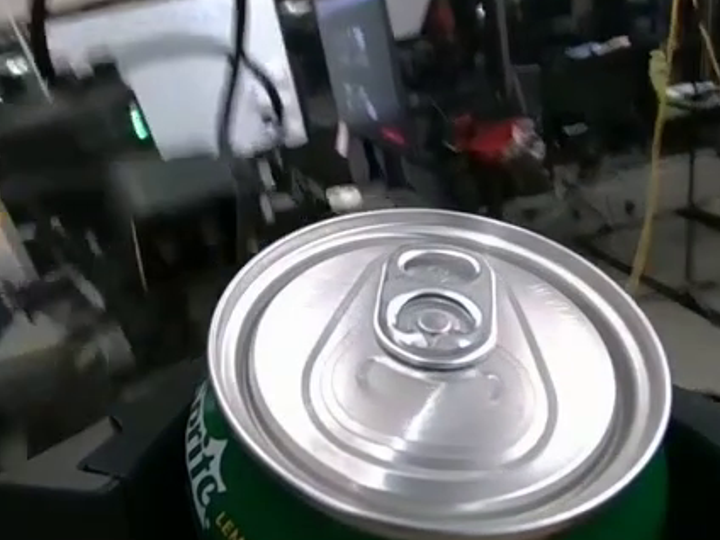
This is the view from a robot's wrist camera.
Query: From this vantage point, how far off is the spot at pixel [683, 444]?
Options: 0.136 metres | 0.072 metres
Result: 0.072 metres
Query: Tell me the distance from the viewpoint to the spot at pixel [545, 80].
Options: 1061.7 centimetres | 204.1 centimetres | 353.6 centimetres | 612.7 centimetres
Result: 204.1 centimetres
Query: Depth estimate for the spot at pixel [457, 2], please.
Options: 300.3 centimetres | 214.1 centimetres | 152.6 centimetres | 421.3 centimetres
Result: 300.3 centimetres
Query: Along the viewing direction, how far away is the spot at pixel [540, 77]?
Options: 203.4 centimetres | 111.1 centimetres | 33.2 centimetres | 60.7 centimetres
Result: 203.4 centimetres
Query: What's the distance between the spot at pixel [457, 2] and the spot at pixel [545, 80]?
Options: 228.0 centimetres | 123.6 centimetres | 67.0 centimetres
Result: 123.6 centimetres
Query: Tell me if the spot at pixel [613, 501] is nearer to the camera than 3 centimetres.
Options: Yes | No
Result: No
